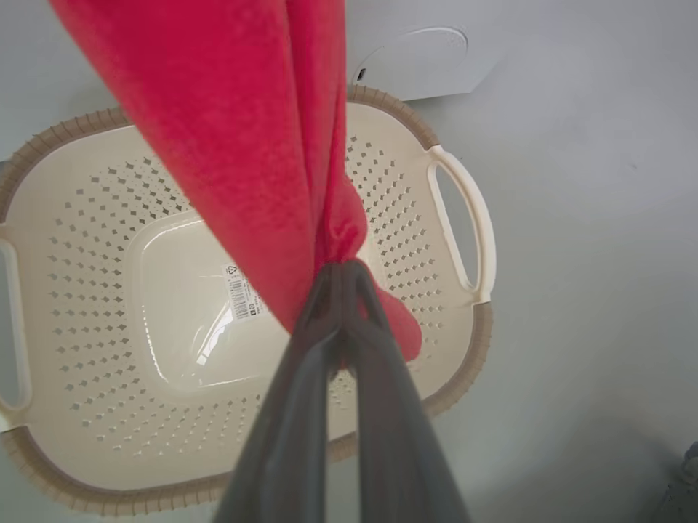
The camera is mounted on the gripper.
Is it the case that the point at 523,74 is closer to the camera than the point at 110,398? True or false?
False.

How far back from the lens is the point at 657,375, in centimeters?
Roughly 42.2cm.

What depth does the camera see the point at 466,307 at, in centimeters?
Roughly 27.7cm.

